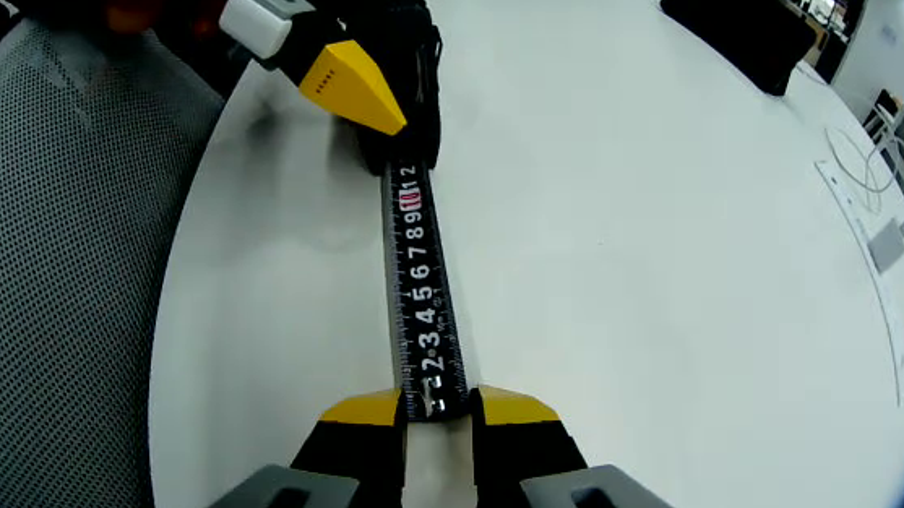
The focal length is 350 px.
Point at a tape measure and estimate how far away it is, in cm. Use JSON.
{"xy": [424, 333], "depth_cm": 12.7}
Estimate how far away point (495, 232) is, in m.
0.165
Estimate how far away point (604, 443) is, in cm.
10.7
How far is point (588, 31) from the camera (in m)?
0.292
